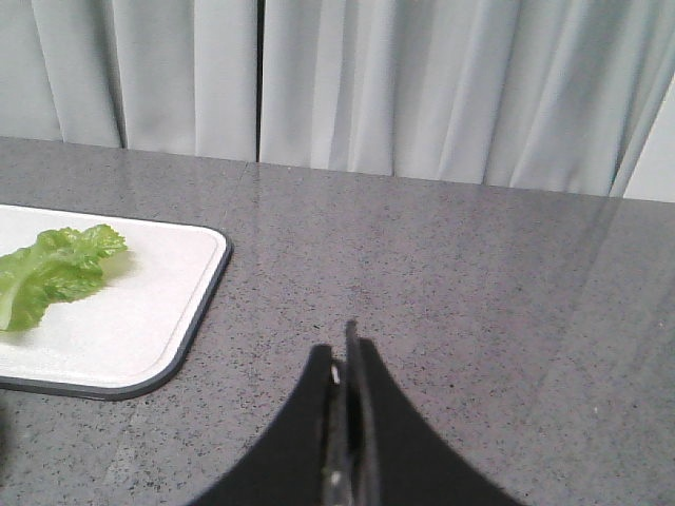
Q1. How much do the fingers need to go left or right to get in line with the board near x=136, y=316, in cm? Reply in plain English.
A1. The left/right displacement of the board near x=136, y=316 relative to the tool tip is 17.4 centimetres to the left.

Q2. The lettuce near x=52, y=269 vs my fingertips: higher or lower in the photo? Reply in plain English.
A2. The lettuce near x=52, y=269 is higher in the photo.

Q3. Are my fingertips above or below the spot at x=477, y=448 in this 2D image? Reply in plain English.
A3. In the 2D image, the fingertips are above the spot at x=477, y=448.

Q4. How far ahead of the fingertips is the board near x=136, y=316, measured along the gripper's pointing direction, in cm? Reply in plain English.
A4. To be level with the board near x=136, y=316, the gripper must still advance 29.5 centimetres.

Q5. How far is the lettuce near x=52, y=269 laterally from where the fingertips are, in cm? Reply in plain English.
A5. To line the gripper up with the lettuce near x=52, y=269, it needs to move 25.6 centimetres to the left.

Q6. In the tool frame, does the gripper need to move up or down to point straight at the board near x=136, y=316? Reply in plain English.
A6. For pointing at the board near x=136, y=316, the required vertical shift in the end effector's frame is down.

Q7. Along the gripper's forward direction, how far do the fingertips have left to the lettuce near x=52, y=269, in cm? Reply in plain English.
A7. In the pointing direction, the distance still to close between the jaws and the lettuce near x=52, y=269 is 32.7 centimetres.

